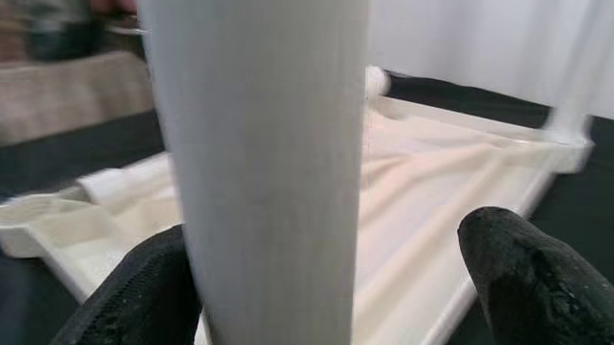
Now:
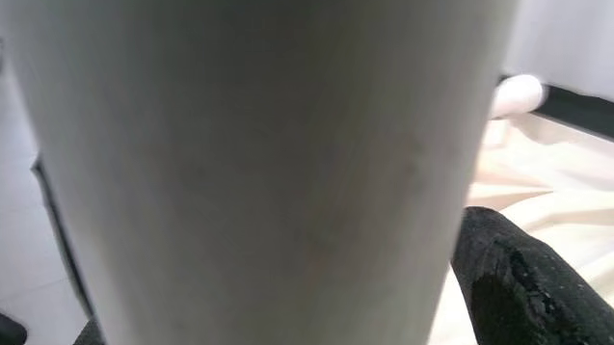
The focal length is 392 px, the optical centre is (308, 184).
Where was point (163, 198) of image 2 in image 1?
out of view
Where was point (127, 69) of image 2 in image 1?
out of view
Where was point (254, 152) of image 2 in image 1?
out of view
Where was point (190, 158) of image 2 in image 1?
out of view
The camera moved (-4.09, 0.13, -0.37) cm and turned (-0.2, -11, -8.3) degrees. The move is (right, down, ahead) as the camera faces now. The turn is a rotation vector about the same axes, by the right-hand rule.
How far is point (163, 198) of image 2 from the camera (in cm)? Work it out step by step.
In image 1: out of view, so can't triangulate
Depth ≈ 5.8 cm
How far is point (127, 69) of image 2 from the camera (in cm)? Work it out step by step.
In image 1: out of view, so can't triangulate
Depth ≈ 5.4 cm
